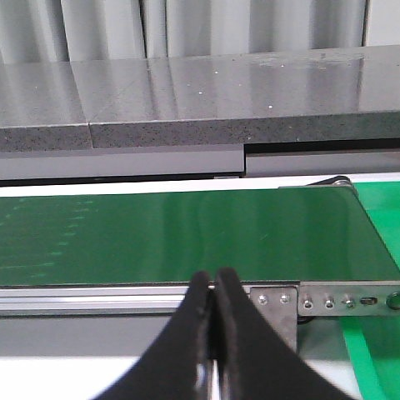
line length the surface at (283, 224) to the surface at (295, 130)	24.5 centimetres
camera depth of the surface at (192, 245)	34.4 centimetres
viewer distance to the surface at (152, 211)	39.8 centimetres
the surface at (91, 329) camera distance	36.5 centimetres
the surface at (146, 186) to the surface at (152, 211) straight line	22.3 centimetres
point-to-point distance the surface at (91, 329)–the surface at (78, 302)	6.7 centimetres
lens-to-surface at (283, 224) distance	36.2 centimetres
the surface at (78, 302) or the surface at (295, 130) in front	the surface at (78, 302)
